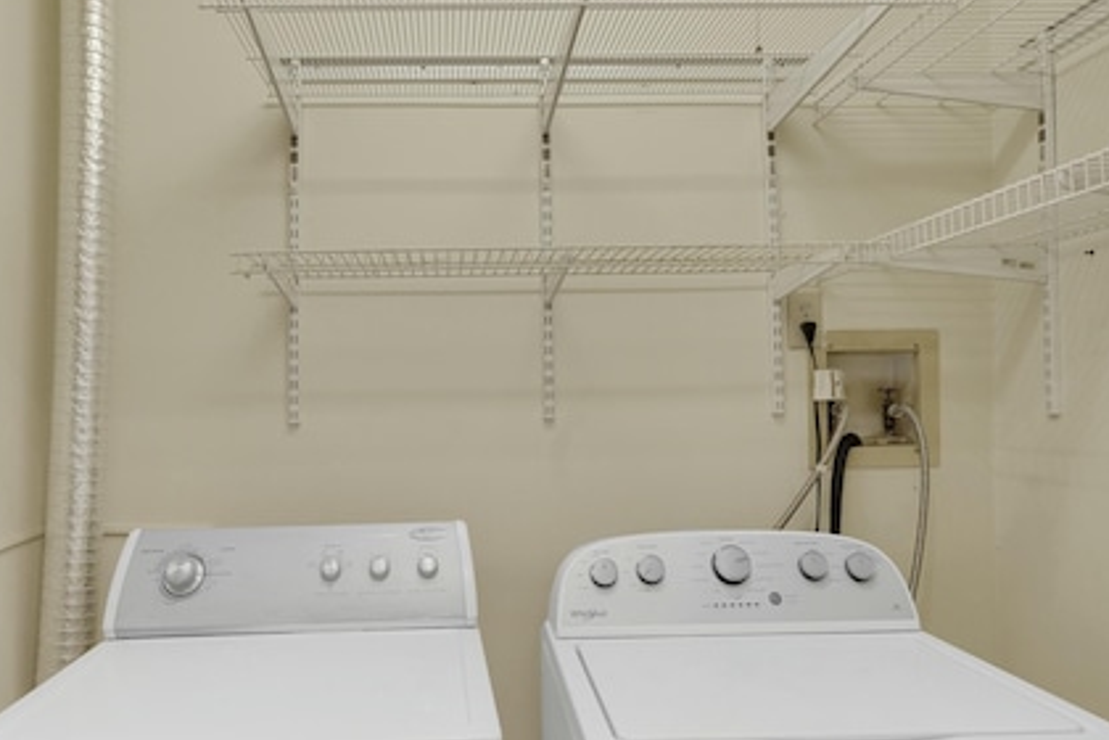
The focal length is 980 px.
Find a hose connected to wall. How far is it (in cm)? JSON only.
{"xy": [920, 487], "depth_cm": 198.3}
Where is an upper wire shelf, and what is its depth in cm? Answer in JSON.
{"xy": [693, 27], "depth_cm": 190.5}
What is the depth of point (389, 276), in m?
1.963
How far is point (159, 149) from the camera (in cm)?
195.2
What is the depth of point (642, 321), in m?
1.992
